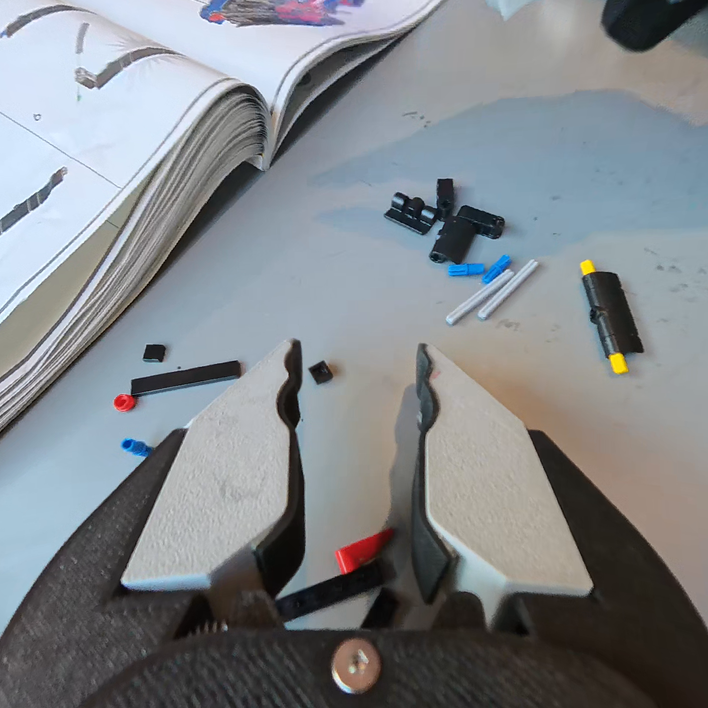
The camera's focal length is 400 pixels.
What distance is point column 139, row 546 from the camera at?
0.066 meters
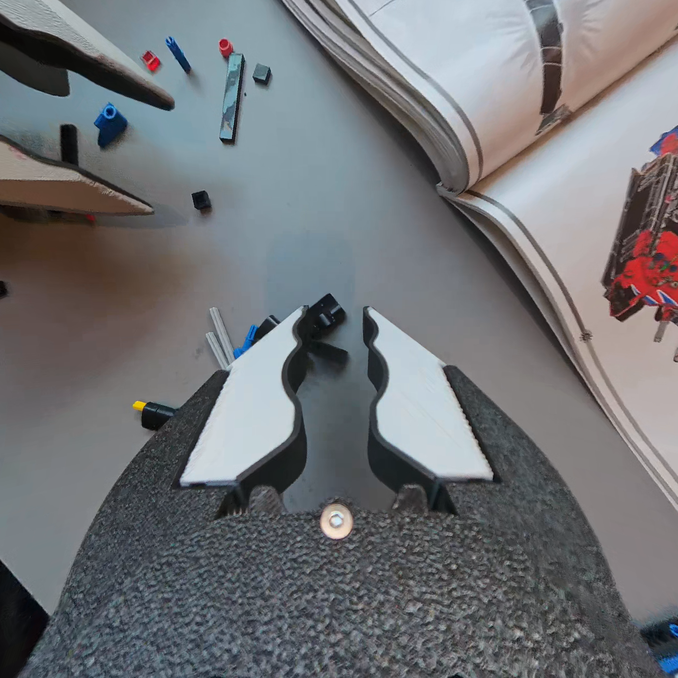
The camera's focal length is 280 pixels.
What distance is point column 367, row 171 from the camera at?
0.158 meters
